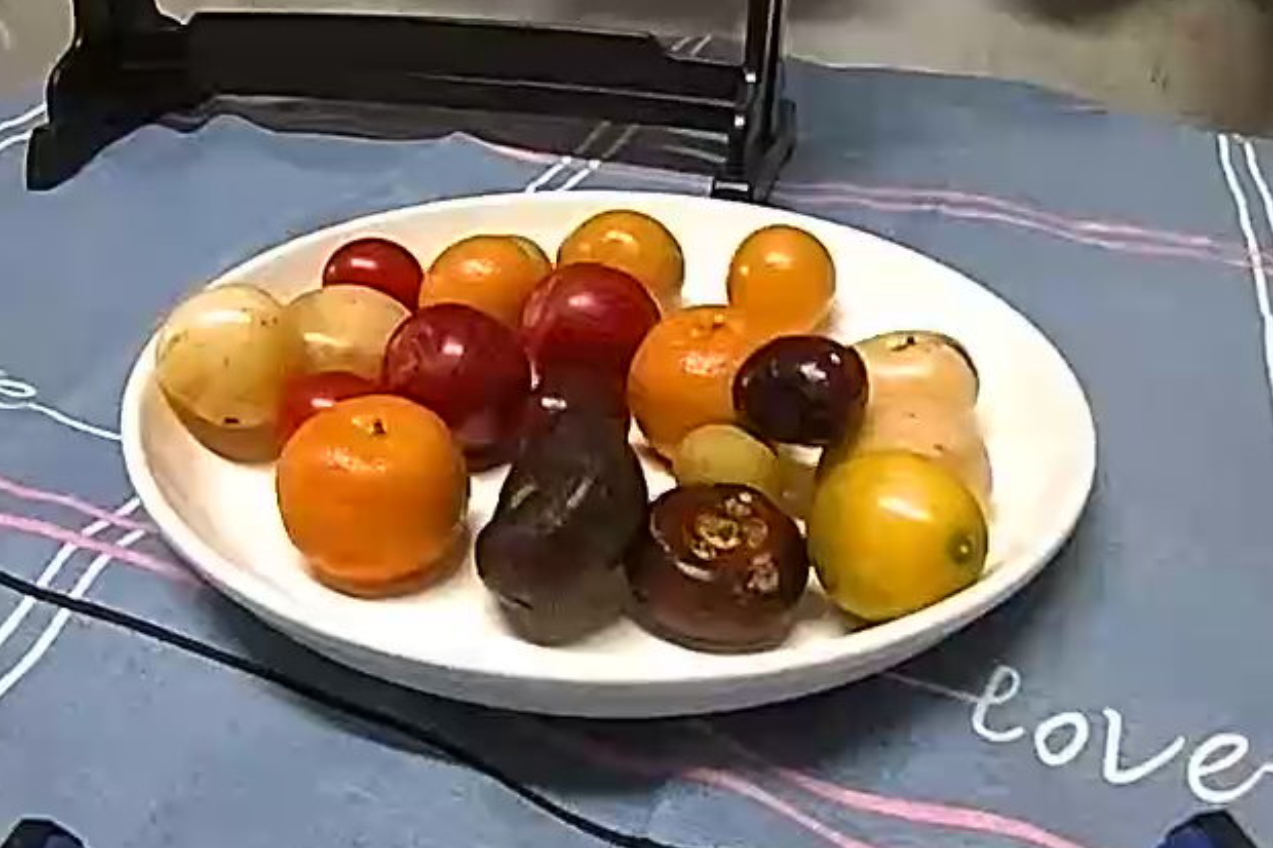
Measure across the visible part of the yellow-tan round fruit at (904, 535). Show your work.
Actual span ≈ 3.9 cm
Opposite edges: (807, 535), (988, 535)
Span in the image = 988 − 807 = 181 px
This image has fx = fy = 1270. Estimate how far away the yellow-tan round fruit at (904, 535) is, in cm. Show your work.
Distance = focal length × actual span / span in the image = 1270 × 3.9 / 181 = 27.4 cm
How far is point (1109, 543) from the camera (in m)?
0.315
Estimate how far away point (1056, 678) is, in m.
0.274
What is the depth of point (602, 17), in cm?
123.0
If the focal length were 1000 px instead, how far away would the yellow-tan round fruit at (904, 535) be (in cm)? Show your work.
Distance = focal length × actual span / span in the image = 1000 × 3.9 / 181 = 21.5 cm
